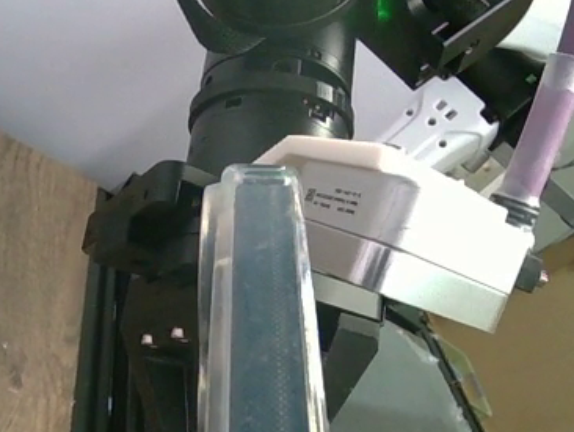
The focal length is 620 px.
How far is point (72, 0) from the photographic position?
2.082 ft

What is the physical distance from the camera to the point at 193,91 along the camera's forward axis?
28.17 inches

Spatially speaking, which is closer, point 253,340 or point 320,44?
point 253,340

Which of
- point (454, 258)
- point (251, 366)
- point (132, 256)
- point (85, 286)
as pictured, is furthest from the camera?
point (85, 286)

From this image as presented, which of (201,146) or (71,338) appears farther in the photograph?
(71,338)

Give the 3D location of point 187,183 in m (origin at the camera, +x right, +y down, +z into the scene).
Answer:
(-0.027, -0.009, 0.166)

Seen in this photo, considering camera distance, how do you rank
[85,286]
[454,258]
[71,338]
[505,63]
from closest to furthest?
[454,258]
[505,63]
[71,338]
[85,286]

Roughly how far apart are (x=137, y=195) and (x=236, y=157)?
37 millimetres

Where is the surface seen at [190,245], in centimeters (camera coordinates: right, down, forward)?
(-2.6, 0.8, 16.6)

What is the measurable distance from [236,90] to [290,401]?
0.527 feet

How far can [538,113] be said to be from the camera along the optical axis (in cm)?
15.7

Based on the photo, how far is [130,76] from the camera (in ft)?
2.26

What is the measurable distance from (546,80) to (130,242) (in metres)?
0.12

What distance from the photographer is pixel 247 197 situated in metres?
0.09

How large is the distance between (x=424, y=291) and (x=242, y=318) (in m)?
0.07

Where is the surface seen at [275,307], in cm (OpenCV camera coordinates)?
(-0.1, 1.1, 7.2)

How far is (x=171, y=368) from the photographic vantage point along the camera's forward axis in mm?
189

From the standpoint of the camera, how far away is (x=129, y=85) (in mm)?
694

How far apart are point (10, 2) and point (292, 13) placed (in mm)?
541

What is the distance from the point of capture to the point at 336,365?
0.609 feet

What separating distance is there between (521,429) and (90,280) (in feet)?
10.16

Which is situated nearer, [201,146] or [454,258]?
[454,258]

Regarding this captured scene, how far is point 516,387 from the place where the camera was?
3282 millimetres
